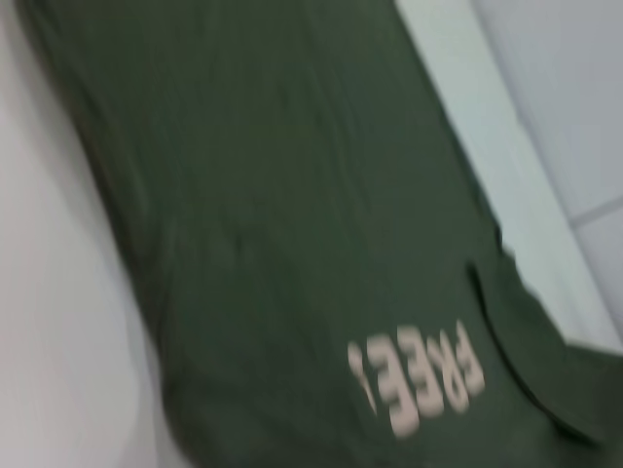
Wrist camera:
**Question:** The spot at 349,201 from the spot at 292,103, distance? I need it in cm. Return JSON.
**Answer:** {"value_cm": 8}

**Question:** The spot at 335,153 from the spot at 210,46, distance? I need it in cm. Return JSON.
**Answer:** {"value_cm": 12}

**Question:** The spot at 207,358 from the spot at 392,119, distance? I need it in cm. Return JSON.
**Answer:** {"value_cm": 36}

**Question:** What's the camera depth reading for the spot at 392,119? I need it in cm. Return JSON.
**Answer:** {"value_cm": 56}

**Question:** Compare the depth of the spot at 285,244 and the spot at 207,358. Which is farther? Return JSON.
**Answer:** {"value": "spot at 285,244"}

